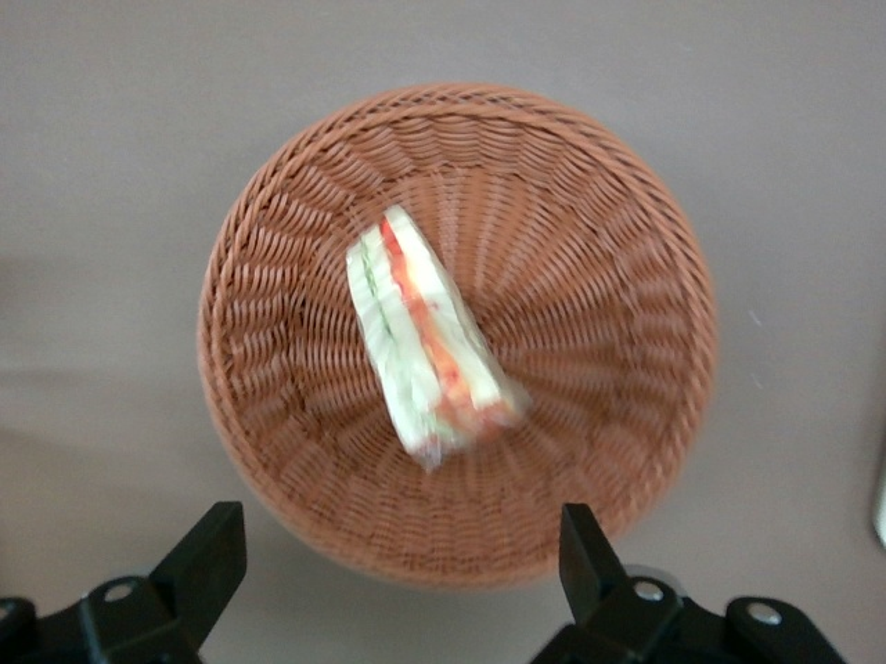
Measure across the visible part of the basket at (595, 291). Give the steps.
True size: about 29.1 cm
Edges: (230, 457), (682, 212)
Apparent size = sqrt((682 - 230)^2 + (457 - 212)^2) = 514 px
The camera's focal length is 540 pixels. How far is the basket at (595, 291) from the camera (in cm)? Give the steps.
Distance = focal length * true size / apparent size = 540 * 29.1 / 514 = 30.6 cm
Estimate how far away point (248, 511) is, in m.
0.39
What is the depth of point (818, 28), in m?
0.31
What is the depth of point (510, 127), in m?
0.28
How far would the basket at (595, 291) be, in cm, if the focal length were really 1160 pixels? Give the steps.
Distance = focal length * true size / apparent size = 1160 * 29.1 / 514 = 65.7 cm
